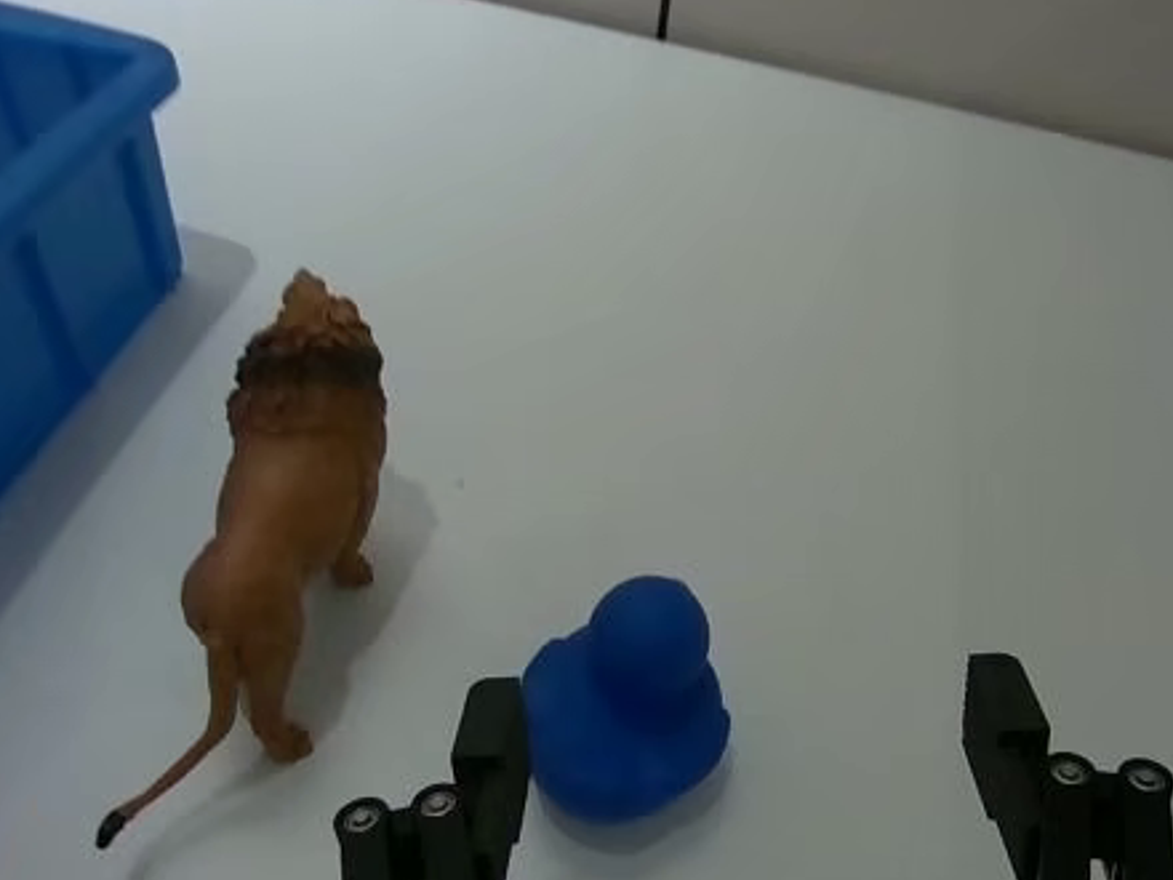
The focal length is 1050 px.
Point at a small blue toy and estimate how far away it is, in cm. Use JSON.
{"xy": [622, 697], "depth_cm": 21.8}
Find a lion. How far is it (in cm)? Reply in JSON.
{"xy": [307, 406], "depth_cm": 22.8}
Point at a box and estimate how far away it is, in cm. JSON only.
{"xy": [22, 246], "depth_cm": 24.6}
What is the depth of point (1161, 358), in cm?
38.6
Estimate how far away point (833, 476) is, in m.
0.319
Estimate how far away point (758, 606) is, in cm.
28.1
